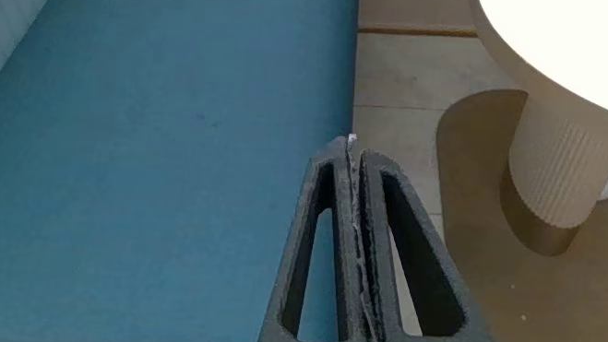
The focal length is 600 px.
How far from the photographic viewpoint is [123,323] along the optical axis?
0.591m

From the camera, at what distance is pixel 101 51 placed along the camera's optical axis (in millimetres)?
908

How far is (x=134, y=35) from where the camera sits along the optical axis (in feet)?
3.059

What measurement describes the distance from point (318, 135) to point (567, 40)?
1.319 ft

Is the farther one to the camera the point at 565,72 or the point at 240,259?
the point at 240,259

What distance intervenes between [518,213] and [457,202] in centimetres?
14.9

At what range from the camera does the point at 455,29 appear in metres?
1.798

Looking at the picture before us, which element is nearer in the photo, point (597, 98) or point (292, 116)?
point (597, 98)

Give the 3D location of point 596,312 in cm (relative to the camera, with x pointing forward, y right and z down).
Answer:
(115.8, 56.0, 27.0)

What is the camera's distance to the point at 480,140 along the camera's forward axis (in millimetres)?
1470

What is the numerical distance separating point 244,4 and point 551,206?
0.667 meters

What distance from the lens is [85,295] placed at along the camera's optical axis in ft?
2.013

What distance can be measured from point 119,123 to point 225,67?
0.564 ft

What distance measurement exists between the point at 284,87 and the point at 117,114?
0.744 feet

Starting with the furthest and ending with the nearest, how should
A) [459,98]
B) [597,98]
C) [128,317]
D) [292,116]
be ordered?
1. [459,98]
2. [292,116]
3. [128,317]
4. [597,98]

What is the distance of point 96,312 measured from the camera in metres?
0.600

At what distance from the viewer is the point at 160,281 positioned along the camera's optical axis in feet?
2.046

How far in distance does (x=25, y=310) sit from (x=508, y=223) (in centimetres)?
100.0

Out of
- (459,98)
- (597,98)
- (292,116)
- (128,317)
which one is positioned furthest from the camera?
(459,98)

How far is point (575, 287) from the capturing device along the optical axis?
3.910 ft

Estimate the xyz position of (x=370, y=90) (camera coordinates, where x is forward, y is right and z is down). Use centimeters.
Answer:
(161.9, 17.8, -21.3)

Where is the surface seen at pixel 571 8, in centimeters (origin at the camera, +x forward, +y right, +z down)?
(43.0, 18.8, -11.4)

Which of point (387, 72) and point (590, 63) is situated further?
point (387, 72)
